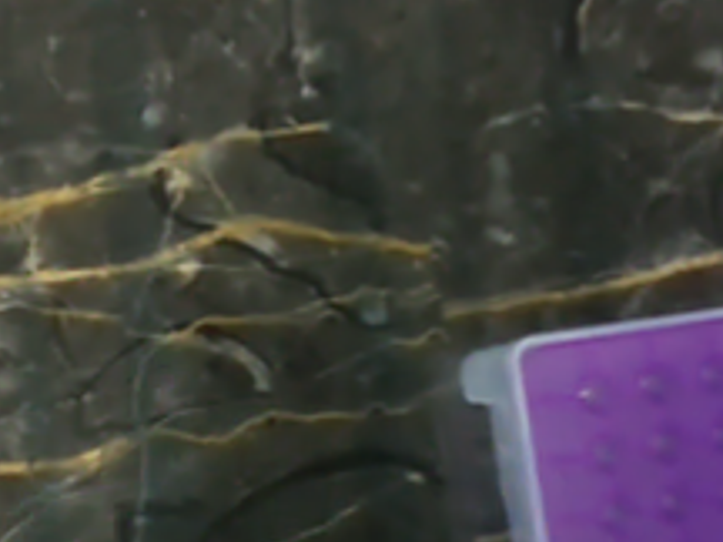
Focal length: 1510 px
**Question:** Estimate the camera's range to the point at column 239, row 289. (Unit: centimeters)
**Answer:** 26.7 centimeters.

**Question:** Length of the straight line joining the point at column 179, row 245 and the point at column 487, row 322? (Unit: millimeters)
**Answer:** 56 millimeters.

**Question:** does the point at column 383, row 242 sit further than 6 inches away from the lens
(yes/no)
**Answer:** Yes.

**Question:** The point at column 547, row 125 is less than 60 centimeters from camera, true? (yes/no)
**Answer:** Yes.

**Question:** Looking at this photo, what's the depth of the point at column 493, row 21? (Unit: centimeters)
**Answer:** 27.6 centimeters.

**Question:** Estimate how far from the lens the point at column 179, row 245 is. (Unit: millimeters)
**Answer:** 266 millimeters.

